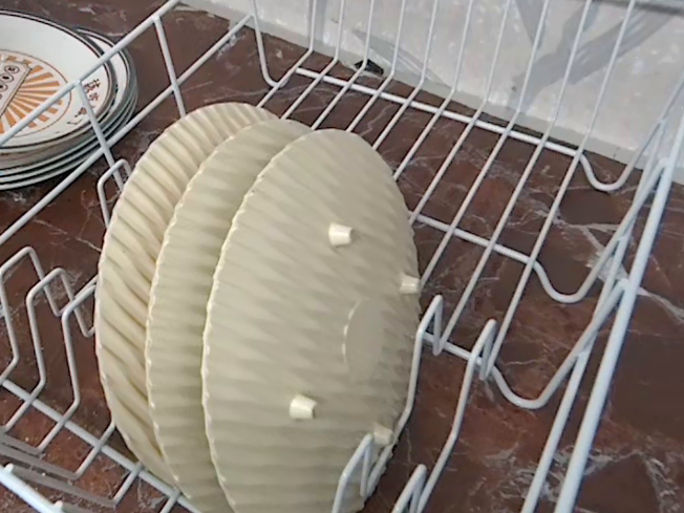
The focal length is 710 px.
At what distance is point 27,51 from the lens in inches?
23.55

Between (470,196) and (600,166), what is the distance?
0.112 meters

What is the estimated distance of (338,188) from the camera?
318 millimetres

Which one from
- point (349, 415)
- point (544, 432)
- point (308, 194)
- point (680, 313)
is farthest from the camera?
point (680, 313)

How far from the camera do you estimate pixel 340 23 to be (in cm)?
67.4

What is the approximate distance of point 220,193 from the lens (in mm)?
284

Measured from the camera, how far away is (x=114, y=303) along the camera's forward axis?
0.281m

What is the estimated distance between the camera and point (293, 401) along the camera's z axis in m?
0.295

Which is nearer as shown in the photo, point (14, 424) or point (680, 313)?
point (14, 424)

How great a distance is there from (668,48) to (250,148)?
373 millimetres

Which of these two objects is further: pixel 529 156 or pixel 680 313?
pixel 529 156

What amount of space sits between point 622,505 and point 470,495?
2.90 inches

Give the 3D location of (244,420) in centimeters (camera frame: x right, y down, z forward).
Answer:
(-4.0, 6.0, 28.0)

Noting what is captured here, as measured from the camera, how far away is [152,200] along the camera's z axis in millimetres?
286

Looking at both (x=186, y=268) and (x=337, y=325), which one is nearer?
(x=186, y=268)

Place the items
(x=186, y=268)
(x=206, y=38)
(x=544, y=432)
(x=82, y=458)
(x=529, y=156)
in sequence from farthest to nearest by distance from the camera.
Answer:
(x=206, y=38)
(x=529, y=156)
(x=544, y=432)
(x=82, y=458)
(x=186, y=268)

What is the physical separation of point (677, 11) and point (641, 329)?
0.215m

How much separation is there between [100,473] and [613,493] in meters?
0.267

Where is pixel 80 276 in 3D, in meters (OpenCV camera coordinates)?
(-0.183, 0.013, 0.468)

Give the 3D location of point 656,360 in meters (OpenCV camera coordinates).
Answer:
(0.175, 0.054, 0.449)

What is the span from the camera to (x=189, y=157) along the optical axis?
11.66 inches

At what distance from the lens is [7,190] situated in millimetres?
519

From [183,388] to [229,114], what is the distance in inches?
4.69
